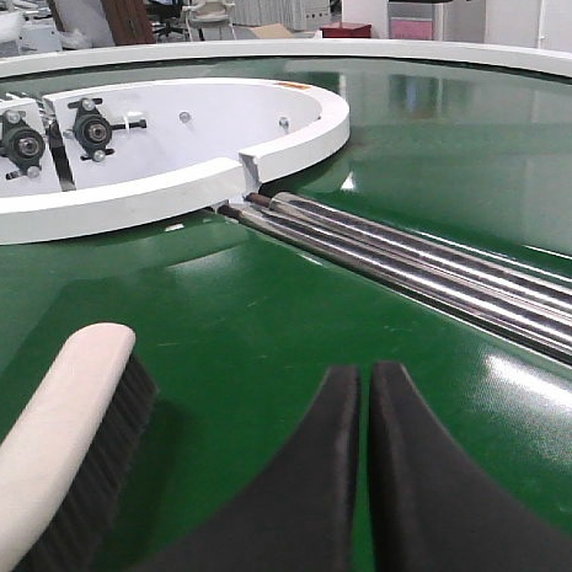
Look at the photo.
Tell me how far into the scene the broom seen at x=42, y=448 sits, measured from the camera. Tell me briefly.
Approximately 25.3 centimetres.
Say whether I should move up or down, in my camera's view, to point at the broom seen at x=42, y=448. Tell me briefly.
Go down.
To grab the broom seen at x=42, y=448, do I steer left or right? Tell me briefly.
Left.
